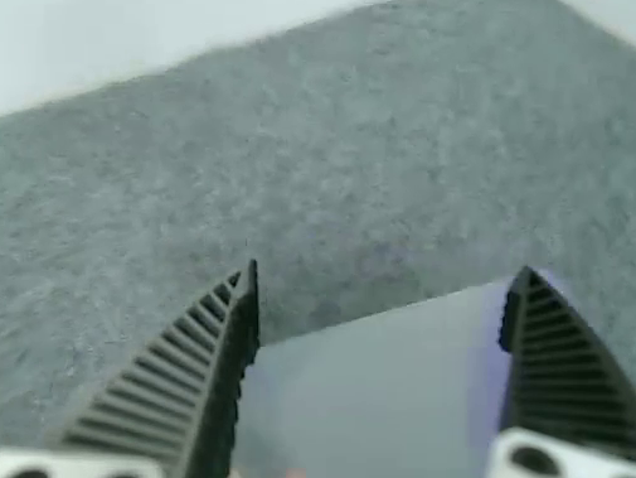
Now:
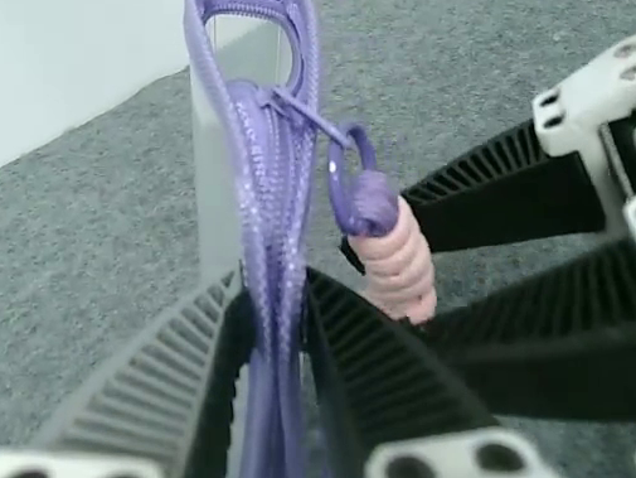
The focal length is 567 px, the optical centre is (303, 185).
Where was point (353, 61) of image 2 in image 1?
[438, 102]
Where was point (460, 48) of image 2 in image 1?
[560, 126]
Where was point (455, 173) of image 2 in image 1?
moved
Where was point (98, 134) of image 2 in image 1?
[141, 103]
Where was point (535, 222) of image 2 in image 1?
moved
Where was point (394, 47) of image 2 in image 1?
[488, 98]
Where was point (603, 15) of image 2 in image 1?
out of view
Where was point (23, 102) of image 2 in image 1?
[68, 46]
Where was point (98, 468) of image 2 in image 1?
on the gripper
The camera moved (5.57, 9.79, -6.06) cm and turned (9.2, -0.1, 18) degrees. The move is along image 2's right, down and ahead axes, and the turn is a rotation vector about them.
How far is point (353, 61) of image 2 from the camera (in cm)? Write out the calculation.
Match in image 1: (438, 102)
Lens distortion: small
Corrected for the turn = (438, 102) rotated by (-9.2, 0.1, -18) degrees = (419, 155)
Disparity in y = 155 − 61 = 94 px
Pixels from centre = 155 − 185 = -30 px
Depth = (focal length × move down − pixels from centre × move ahead) / disparity = (567 × 9.79 − (-30) × (-6.06)) / 94 = (5550.93 − 181.8) / 94 = 5369.13 / 94 = 57.1 cm
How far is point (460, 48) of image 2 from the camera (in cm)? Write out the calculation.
Match in image 1: (560, 126)
Lens distortion: small
Corrected for the turn = (560, 126) rotated by (-9.2, 0.1, -18) degrees = (541, 140)
Disparity in y = 140 − 48 = 92 px
Pixels from centre = 140 − 185 = -45 px
Depth = (focal length × move down − pixels from centre × move ahead) / disparity = (567 × 9.79 − (-45) × (-6.06)) / 92 = (5550.93 − 272.7) / 92 = 5278.23 / 92 = 57.4 cm
